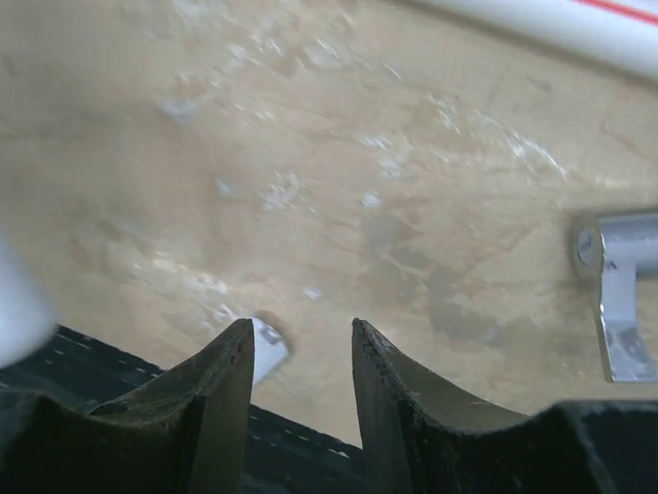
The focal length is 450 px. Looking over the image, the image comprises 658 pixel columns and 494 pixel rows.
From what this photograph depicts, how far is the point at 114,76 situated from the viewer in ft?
0.768

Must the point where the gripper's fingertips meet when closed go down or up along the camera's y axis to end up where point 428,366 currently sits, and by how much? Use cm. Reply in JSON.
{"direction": "down", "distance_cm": 3.0}

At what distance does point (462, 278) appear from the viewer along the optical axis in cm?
20.9

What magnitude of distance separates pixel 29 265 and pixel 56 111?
0.093 m

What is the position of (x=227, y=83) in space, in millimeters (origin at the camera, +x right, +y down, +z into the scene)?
(-51, -81, 221)

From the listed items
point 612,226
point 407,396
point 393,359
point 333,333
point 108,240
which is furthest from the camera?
point 108,240

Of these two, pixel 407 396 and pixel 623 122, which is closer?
pixel 407 396

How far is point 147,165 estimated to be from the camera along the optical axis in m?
0.236

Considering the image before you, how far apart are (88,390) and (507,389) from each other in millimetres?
239

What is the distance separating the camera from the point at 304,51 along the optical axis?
0.693 ft

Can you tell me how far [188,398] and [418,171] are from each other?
0.517ft

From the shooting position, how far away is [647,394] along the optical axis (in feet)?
0.649

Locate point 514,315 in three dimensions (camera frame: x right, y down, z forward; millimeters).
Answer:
(84, 31, 206)

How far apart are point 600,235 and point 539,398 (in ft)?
0.275

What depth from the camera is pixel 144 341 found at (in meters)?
0.250

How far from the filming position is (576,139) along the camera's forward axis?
192 mm

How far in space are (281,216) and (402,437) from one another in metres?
0.164

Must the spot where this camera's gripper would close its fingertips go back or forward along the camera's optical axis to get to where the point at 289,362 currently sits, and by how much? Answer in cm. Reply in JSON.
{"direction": "forward", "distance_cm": 8.5}

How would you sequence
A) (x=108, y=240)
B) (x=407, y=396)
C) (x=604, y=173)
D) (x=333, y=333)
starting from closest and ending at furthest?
(x=407, y=396) → (x=604, y=173) → (x=333, y=333) → (x=108, y=240)

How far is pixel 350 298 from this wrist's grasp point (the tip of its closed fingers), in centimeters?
7.6

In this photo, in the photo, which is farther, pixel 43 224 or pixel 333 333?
pixel 43 224

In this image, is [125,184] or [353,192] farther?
[125,184]

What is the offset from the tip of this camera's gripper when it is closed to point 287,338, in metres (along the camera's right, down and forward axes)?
(-0.013, 0.019, 0.083)

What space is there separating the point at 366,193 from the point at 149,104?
0.408 feet

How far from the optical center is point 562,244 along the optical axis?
7.79 inches

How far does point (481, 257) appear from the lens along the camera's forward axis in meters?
0.206

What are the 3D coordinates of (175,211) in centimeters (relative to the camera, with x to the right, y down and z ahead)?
(-8.3, -1.9, 23.6)
